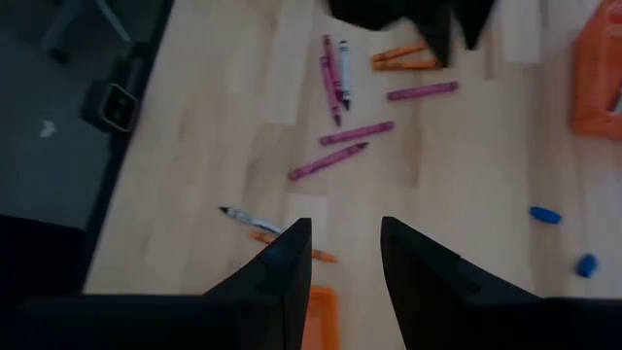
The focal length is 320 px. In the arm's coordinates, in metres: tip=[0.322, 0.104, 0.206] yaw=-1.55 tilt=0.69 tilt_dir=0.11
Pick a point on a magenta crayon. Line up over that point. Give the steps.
Magenta crayon: at (342, 155)
Where the gripper would land: (340, 266)
Error right in the image ≈ 0.005 m
Error up in the image ≈ 0.116 m
Image right, in the arm's axes = (cos(yaw), sin(yaw)) = (cos(-1.55), sin(-1.55)) = (0.021, -1.000)
Image up, in the arm's axes = (-sin(yaw), cos(yaw)) = (1.000, 0.021)
Move = error right × image right + error up × image up = 0.005 × (0.021, -1.000) + 0.116 × (1.000, 0.021) = (0.116, -0.003) m
Goal = tip + move = (0.322, 0.104) + (0.116, -0.003) = (0.438, 0.101) m
Distance to move = √(0.116² + (-0.003)²) = 0.116 m
Already lined up (within 0.02 m)? 0.116 ≥ 0.02, so no
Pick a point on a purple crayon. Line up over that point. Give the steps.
Purple crayon: at (385, 126)
Where the gripper would land: (340, 266)
Error right in the image ≈ 0.053 m
Error up in the image ≈ 0.148 m
Image right, in the arm's axes = (cos(yaw), sin(yaw)) = (cos(-1.55), sin(-1.55)) = (0.021, -1.000)
Image up, in the arm's axes = (-sin(yaw), cos(yaw)) = (1.000, 0.021)
Move = error right × image right + error up × image up = 0.053 × (0.021, -1.000) + 0.148 × (1.000, 0.021) = (0.149, -0.050) m
Goal = tip + move = (0.322, 0.104) + (0.149, -0.050) = (0.471, 0.054) m
Distance to move = √(0.149² + (-0.050)²) = 0.157 m
Already lined up (within 0.02 m)? 0.157 ≥ 0.02, so no
